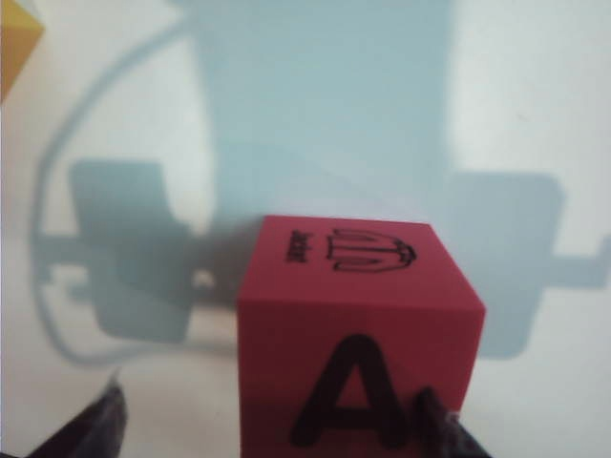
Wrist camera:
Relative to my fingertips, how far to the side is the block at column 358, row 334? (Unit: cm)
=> right by 1.9
